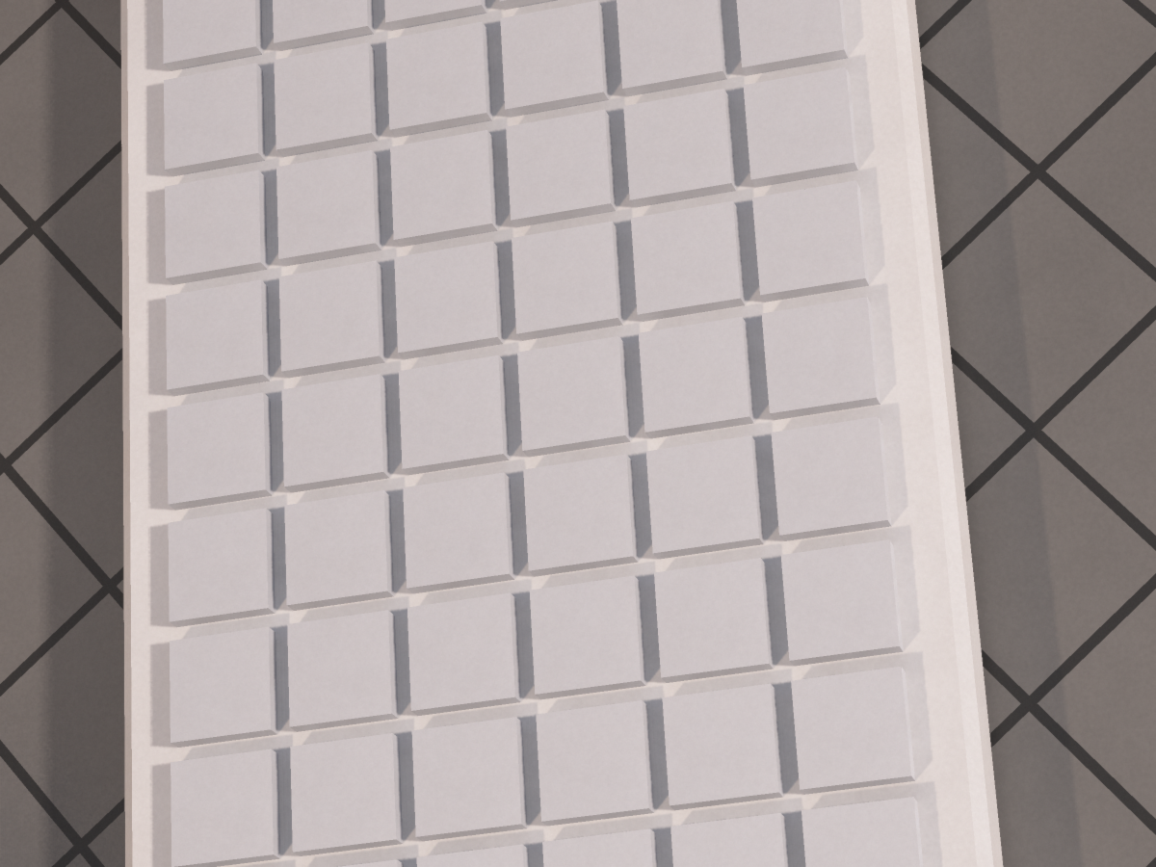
1. Let me know whether the point at (12, 244) is farther from the camera than 28 cm.
A. No
B. Yes
B.
2. Let me know whether the point at (930, 743) is farther from the camera than 30 cm.
A. No
B. Yes
B.
3. Let me know whether the point at (707, 90) is farther from the camera than 82 cm.
A. Yes
B. No
B.
4. Let me know whether the point at (827, 654) is farther from the camera than 19 cm.
A. Yes
B. No
A.
5. Let me know whether the point at (602, 364) is farther from the camera than 78 cm.
A. Yes
B. No
B.
6. Let me know whether the point at (521, 507) is farther from the camera than 30 cm.
A. No
B. Yes
B.
7. Along the viewing direction, how far away is the point at (259, 673)?
A. 15.9 cm
B. 49.5 cm
C. 28.0 cm
B.
